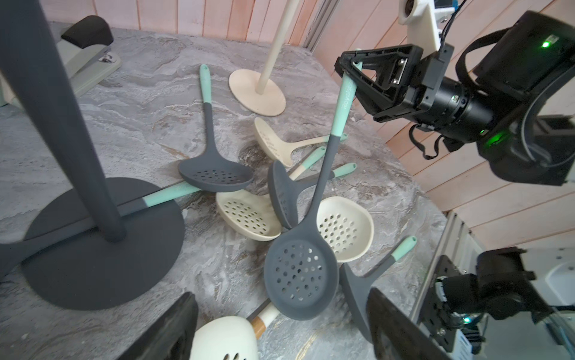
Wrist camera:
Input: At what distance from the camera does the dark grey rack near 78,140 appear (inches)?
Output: Roughly 4.4 inches from the viewpoint.
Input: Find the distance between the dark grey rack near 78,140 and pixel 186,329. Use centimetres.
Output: It comes to 11.2 centimetres.
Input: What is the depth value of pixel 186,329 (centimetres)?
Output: 7.8 centimetres.
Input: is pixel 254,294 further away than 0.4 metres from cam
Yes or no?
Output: no
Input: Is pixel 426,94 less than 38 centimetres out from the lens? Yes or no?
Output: yes
